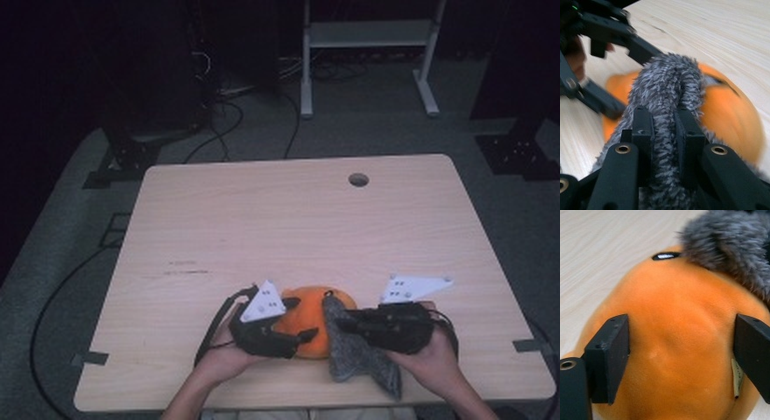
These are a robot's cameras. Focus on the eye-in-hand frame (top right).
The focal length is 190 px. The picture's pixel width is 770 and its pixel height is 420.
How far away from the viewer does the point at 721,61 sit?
0.972ft

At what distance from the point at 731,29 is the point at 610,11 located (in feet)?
0.809

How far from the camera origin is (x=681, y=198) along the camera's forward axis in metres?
0.078

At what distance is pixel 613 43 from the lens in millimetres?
176

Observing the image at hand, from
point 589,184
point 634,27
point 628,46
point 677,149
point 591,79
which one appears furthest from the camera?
point 634,27

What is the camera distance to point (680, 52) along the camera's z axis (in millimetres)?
327

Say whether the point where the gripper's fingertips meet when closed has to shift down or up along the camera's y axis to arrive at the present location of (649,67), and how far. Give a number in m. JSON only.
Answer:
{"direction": "up", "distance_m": 0.031}

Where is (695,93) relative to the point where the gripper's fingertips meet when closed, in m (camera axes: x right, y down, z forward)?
(0.024, -0.014, 0.012)

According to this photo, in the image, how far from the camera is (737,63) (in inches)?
11.36

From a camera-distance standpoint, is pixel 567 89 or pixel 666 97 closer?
pixel 666 97

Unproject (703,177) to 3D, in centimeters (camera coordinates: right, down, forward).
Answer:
(1.4, 2.6, 7.2)

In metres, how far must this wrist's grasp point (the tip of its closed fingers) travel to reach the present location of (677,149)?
0.032

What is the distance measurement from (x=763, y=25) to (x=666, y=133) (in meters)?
0.334

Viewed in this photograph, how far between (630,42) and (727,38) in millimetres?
217

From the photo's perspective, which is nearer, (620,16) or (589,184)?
(589,184)

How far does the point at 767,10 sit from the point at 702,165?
39.8 cm

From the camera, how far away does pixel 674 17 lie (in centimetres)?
41.2

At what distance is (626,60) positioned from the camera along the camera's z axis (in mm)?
334

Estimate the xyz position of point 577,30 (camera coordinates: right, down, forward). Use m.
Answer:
(-0.079, -0.067, 0.163)

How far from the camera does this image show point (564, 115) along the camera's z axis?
26.5cm

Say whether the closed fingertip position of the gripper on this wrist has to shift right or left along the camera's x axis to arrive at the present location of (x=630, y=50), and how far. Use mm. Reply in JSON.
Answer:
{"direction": "left", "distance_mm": 27}

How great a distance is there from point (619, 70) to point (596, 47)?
0.115 m

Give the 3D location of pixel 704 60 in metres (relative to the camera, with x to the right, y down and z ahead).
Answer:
(0.060, -0.068, 0.303)

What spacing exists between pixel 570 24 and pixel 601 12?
0.032 metres

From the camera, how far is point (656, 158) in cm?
8.3

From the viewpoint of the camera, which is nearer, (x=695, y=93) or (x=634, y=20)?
(x=695, y=93)

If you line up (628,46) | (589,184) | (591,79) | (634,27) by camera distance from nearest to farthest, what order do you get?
(589,184) → (628,46) → (591,79) → (634,27)
